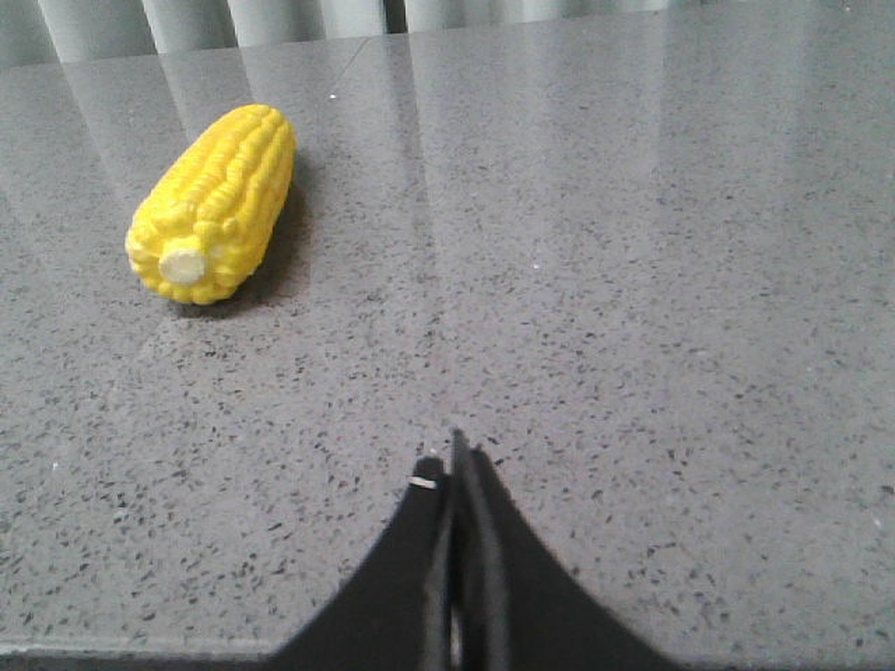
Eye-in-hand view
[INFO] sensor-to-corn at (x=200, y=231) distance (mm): 251
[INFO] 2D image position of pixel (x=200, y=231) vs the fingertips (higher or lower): higher
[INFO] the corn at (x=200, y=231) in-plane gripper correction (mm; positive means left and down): (92, -13)
